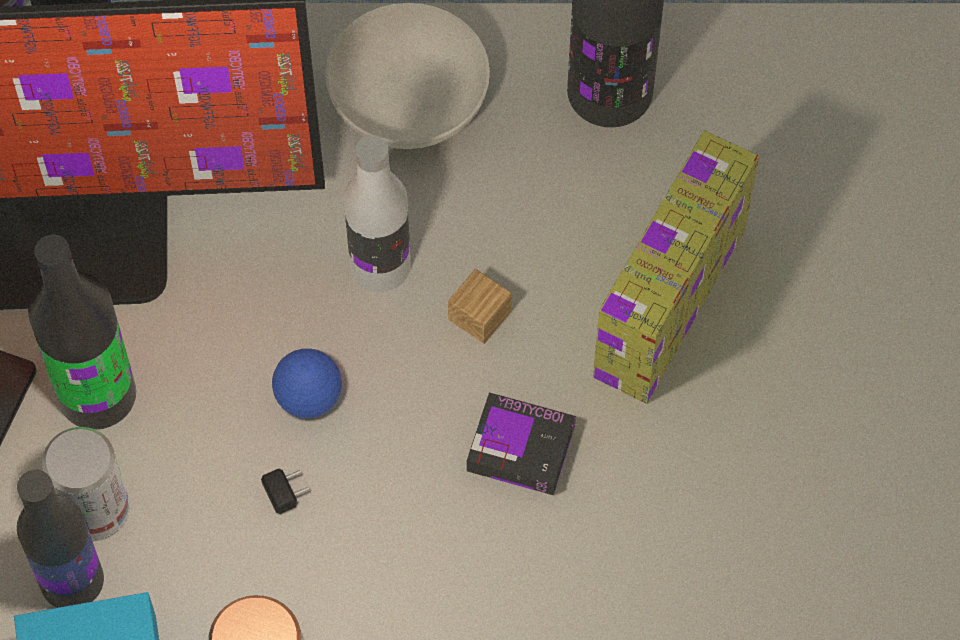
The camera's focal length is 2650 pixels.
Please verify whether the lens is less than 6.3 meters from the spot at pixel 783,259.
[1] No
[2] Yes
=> [2]
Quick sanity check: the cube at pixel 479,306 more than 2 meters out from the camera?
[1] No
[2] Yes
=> [2]
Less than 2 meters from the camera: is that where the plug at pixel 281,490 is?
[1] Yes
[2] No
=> [2]
